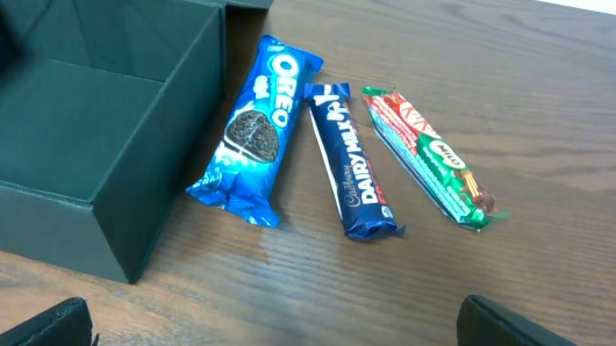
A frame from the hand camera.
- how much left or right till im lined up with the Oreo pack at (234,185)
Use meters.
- Left by 0.021 m.
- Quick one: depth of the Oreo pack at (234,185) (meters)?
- Around 0.220 m.
